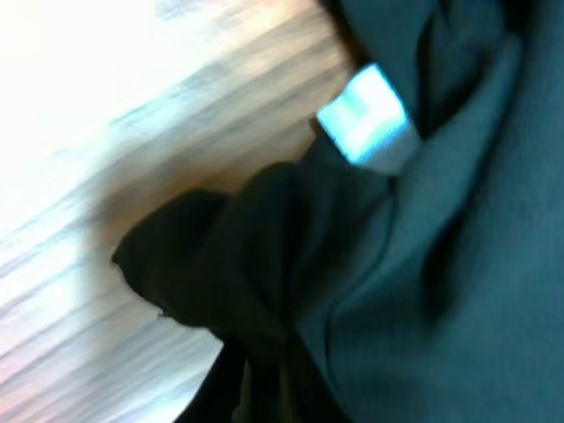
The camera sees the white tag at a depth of 130 mm.
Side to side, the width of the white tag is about 27 mm.
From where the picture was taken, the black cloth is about 138 mm away.
